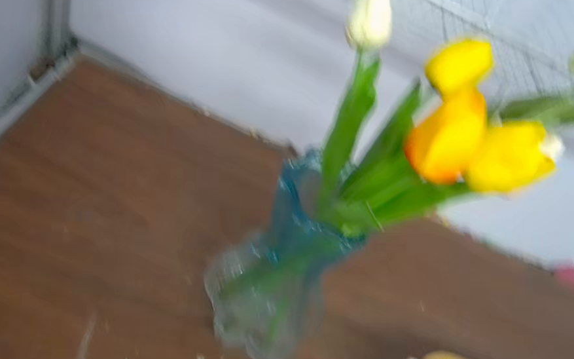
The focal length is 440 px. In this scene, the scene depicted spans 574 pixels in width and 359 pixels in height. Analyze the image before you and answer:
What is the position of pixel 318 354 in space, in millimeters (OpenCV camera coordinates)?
(31, 168, 466)

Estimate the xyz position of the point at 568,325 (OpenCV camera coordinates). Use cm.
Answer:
(39.6, 19.1, 65.6)

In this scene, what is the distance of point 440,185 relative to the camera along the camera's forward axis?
274 mm

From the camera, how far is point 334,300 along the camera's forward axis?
1.690ft

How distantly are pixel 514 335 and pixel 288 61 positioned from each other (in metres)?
0.446

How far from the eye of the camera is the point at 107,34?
588 millimetres

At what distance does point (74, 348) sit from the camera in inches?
14.76

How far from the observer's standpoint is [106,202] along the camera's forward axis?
18.48 inches

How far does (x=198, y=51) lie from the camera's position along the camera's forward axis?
590 mm

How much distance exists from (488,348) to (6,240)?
55.4 centimetres

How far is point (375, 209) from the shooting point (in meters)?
0.321

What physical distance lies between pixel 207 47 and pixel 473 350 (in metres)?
0.490

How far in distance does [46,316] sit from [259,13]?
0.395m

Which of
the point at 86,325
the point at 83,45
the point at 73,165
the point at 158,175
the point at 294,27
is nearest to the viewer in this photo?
the point at 86,325

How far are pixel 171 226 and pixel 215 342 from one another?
127mm

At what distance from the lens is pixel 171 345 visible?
41.0 cm

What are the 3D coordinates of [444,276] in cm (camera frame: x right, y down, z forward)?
(21.0, 12.0, 61.4)

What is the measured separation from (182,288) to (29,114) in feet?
0.869

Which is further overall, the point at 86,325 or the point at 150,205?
the point at 150,205

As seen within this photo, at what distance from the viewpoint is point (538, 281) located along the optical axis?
2.266ft

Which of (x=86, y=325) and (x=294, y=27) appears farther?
(x=294, y=27)

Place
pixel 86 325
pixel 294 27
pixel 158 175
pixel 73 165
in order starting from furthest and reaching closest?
pixel 294 27 > pixel 158 175 > pixel 73 165 > pixel 86 325

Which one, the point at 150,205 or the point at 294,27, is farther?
the point at 294,27
